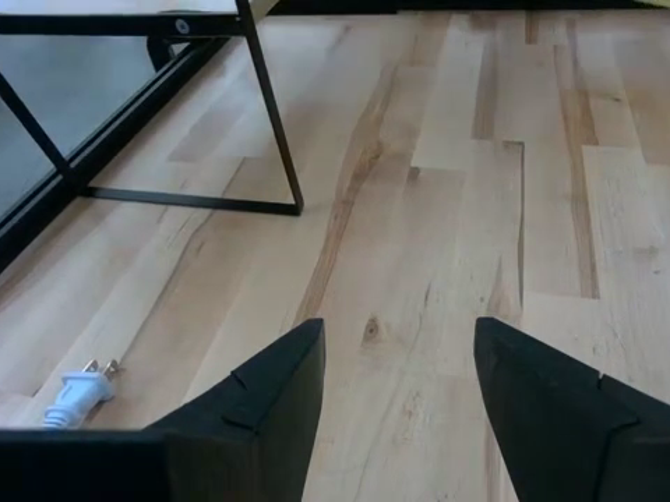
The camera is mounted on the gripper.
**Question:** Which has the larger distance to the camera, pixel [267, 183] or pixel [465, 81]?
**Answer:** pixel [465, 81]

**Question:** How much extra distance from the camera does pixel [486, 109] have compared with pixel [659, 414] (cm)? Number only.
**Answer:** 34.2

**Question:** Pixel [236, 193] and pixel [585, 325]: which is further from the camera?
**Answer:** pixel [236, 193]

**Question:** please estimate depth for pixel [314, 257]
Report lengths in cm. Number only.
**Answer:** 30.7

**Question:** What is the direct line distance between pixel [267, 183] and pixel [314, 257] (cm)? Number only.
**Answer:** 9.5

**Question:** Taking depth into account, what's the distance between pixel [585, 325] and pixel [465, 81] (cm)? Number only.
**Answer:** 28.5

